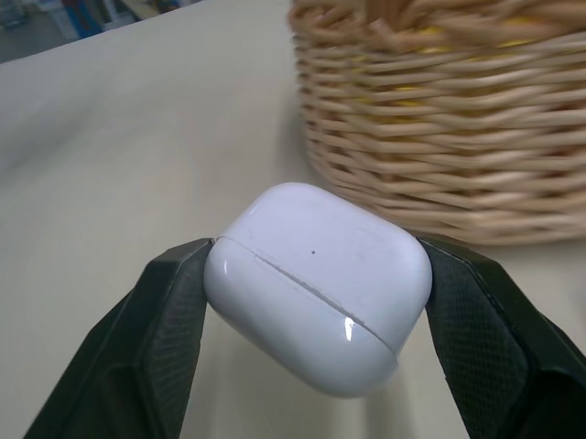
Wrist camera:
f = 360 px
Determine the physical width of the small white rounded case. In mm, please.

49 mm

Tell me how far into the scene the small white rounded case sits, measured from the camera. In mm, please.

78 mm

